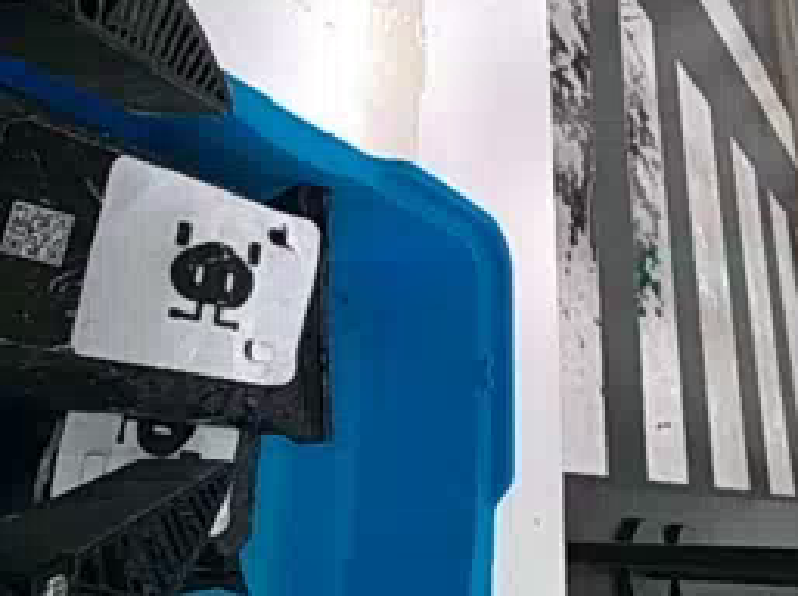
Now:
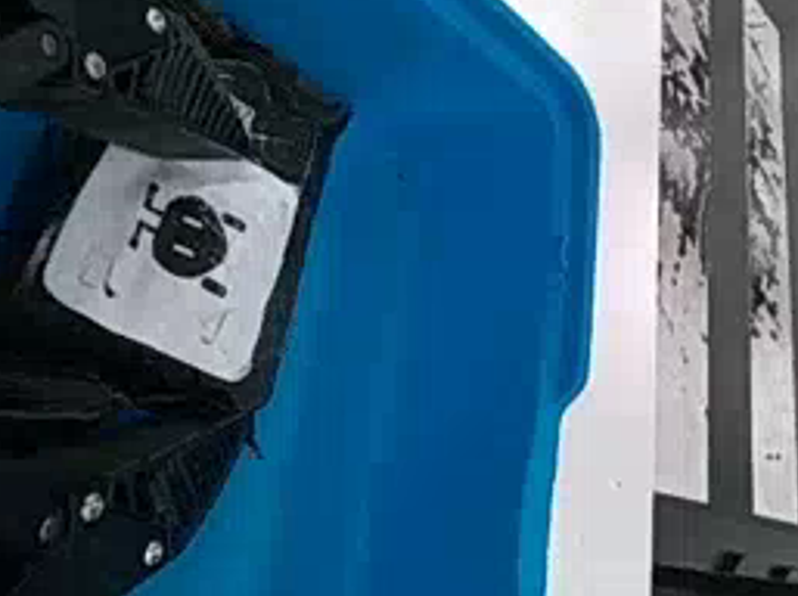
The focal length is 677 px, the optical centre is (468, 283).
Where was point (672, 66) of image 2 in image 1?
[556, 63]
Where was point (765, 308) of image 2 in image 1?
[650, 288]
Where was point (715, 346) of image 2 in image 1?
[608, 328]
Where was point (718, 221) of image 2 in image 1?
[605, 210]
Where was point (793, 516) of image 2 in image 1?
[683, 477]
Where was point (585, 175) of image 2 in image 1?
[504, 304]
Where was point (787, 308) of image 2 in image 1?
[669, 285]
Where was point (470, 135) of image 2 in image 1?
[405, 270]
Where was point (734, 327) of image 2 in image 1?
[623, 309]
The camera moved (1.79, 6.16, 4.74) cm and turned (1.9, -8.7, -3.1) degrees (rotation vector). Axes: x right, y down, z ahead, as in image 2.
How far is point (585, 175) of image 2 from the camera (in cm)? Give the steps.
Match in image 1: (504, 304)
Lens distortion: small
With the camera's turn undone = (504, 304) rotated by (-1.9, 8.7, 3.1) degrees = (607, 332)
Parallax in y = 332 - 175 = 157 px
Pixels from centre = 332 - 283 = 49 px
Depth = (focal length * move down - pixels from centre * move ahead) / parallax = (677 * 6.16 - 49 * 4.74) / 157 = (4170.32 - 232.26) / 157 = 3938.06 / 157 = 25.1 cm
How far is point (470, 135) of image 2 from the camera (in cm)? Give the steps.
Match in image 1: (405, 270)
Lens distortion: small
With the camera's turn undone = (405, 270) rotated by (-1.9, 8.7, 3.1) degrees = (508, 292)
Parallax in y = 292 - 135 = 157 px
Pixels from centre = 292 - 283 = 9 px
Depth = (focal length * move down - pixels from centre * move ahead) / parallax = (677 * 6.16 - 9 * 4.74) / 157 = (4170.32 - 42.66) / 157 = 4127.66 / 157 = 26.3 cm
